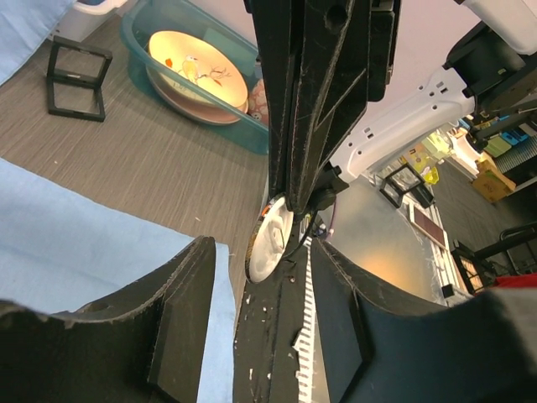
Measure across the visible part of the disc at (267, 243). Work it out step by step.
Physical size: about 3.8 cm
Edges: (252, 281), (285, 200)
Size in the image = sqrt((285 - 252)^2 + (281 - 200)^2) = 87 px
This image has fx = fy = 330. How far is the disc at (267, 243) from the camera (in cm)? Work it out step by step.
Depth = focal length * physical size / size in the image = 330 * 3.8 / 87 = 14.4 cm
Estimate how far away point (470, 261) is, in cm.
274.4
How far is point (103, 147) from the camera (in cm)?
45.6
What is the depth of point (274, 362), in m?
0.43
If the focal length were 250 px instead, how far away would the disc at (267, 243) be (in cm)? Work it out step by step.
Depth = focal length * physical size / size in the image = 250 * 3.8 / 87 = 10.9 cm
